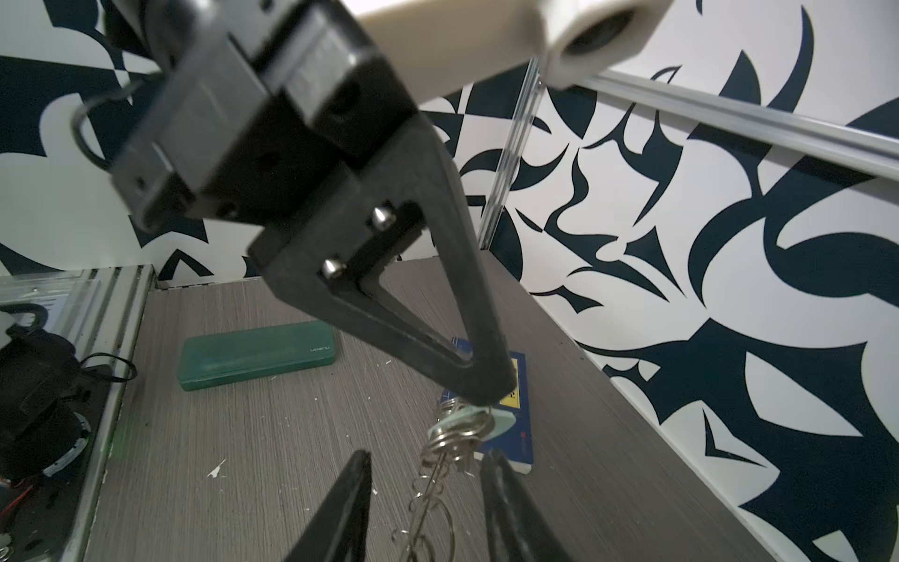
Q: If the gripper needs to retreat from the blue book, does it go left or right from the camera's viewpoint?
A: left
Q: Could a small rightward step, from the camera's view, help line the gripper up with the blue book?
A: yes
